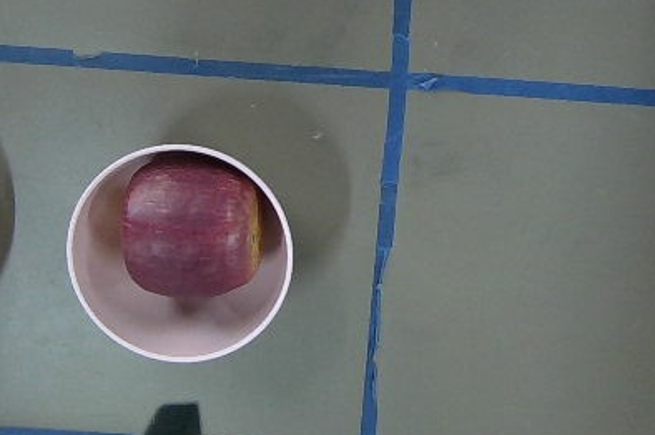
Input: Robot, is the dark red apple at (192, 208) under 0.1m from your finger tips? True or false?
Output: False
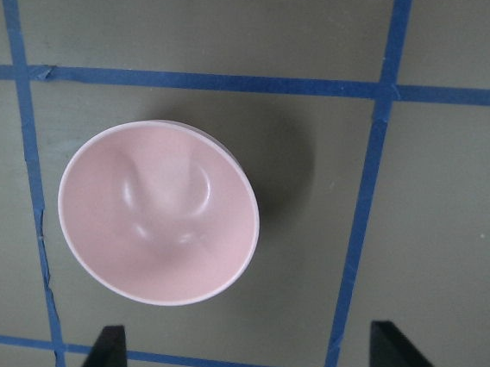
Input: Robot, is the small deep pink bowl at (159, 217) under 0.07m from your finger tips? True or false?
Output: False
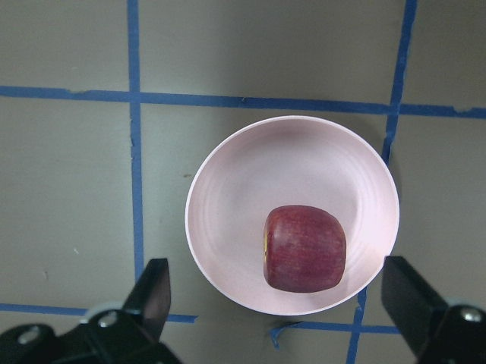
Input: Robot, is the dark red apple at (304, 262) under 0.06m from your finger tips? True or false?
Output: False
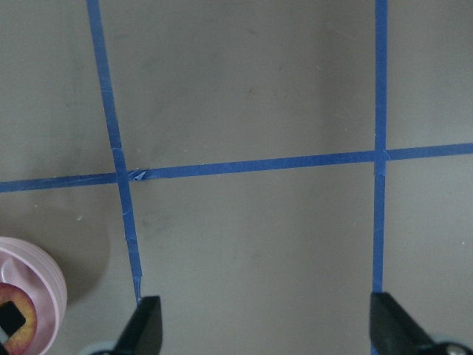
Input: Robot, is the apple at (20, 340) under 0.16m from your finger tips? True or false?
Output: False
